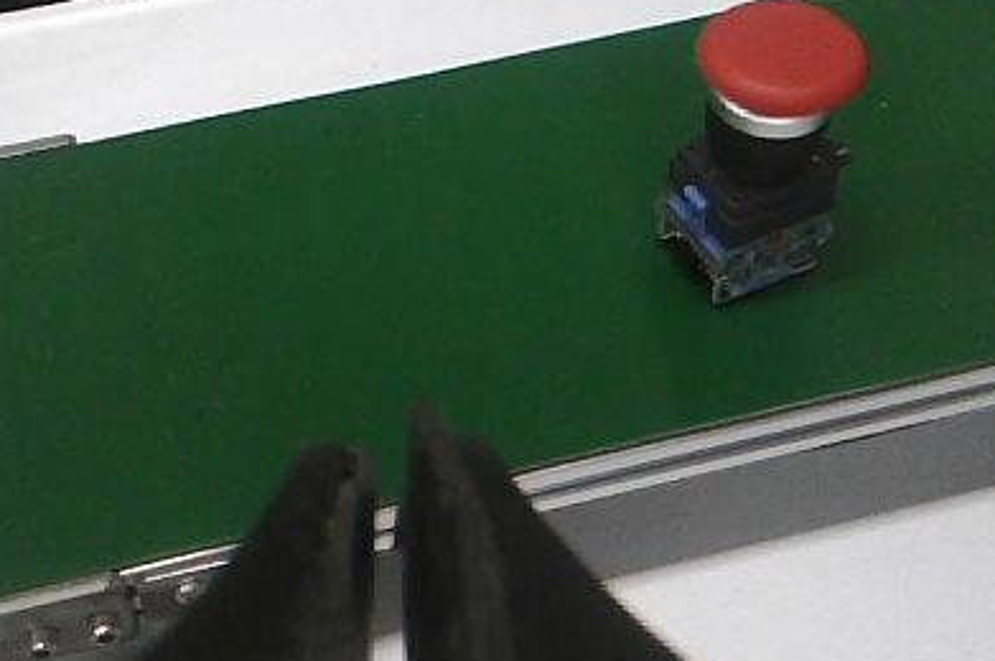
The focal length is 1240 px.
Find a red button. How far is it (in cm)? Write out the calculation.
Pixel: (779, 57)
Endpoints: (701, 58), (866, 58)
Size in pixels = 866 - 701 = 165 px
Real size ~ 3.6 cm
Depth = focal length * real size / size in pixels = 1240 * 3.6 / 165 = 27.1 cm
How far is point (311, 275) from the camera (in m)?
0.355
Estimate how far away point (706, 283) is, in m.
0.341
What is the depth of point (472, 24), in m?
0.527
